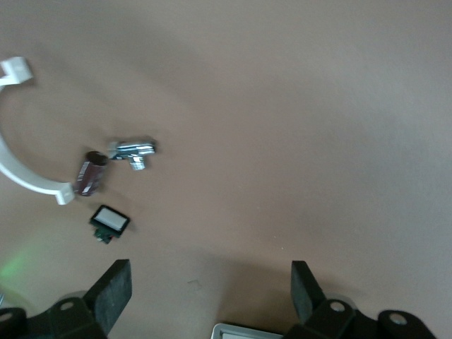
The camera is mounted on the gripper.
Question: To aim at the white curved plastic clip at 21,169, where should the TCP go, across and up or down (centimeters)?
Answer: left 29 and up 5

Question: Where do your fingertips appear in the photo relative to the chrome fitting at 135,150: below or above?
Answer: below

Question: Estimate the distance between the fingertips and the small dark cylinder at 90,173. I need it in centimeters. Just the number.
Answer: 27

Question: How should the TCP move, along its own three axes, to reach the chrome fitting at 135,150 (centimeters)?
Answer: left 11, up 7 and forward 19

